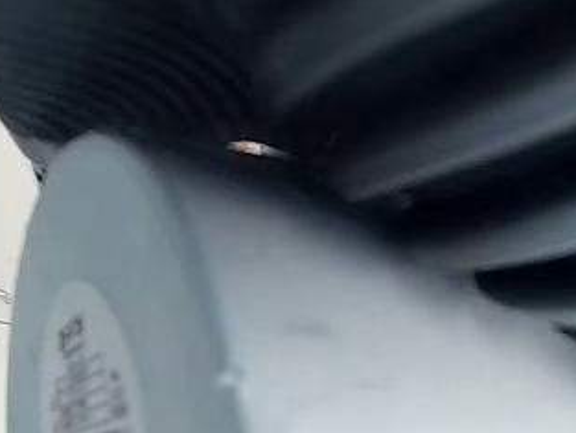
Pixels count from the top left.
1. I'd like the distance from the camera to point (300, 72).
[a] 10.9 cm
[b] 6.4 cm
[c] 18.6 cm
[d] 31.8 cm
b
2. Find the distance between point (19, 432) and the camera.
[a] 19.3 cm
[b] 9.5 cm
b
3. At what distance from the camera does point (370, 175) appear?
[a] 6.5 cm
[b] 1.0 cm
[c] 1.9 cm
[d] 3.5 cm
a
4. Give the depth of point (238, 129) relative to the camera.
[a] 3.9 cm
[b] 7.6 cm
[c] 15.0 cm
b
5. Judging from the image, how far is point (299, 179) from point (383, 225) (cm)?
1.2 cm
6. For point (37, 321) and point (383, 225), whose distance to the camera is larger?
[a] point (37, 321)
[b] point (383, 225)
a
7. how far apart point (370, 175) and point (37, 321)
[a] 2.8 cm
[b] 5.9 cm
b
